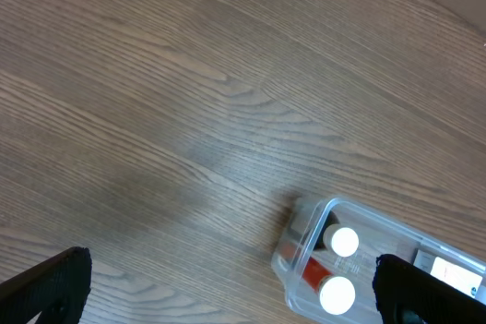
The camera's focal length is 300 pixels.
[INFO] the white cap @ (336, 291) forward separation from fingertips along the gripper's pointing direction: 4.8 inches
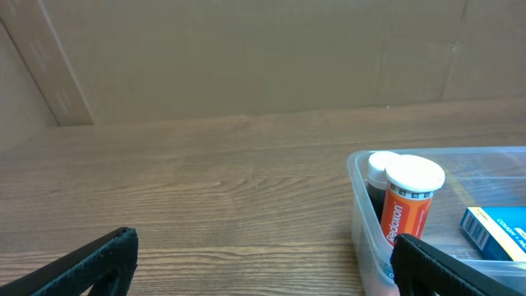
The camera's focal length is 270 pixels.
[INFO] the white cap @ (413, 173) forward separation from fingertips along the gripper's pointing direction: 2.9 inches
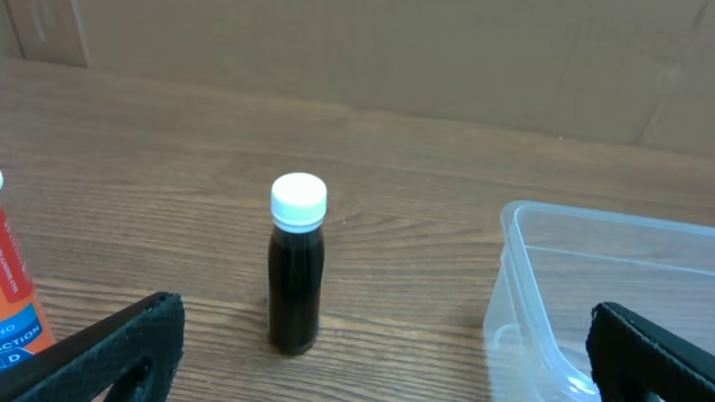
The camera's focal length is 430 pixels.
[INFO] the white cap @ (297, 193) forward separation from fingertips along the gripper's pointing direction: 5.0 inches
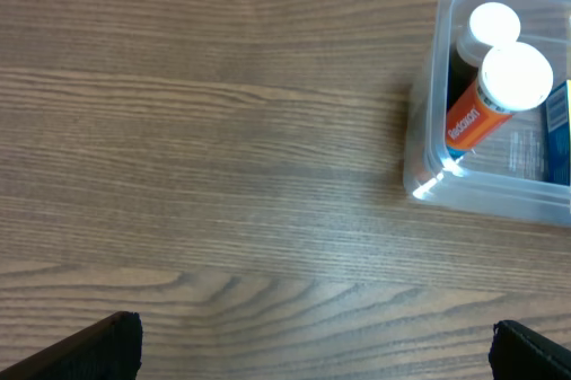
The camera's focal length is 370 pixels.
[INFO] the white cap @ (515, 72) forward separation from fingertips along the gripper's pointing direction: 4.4 inches
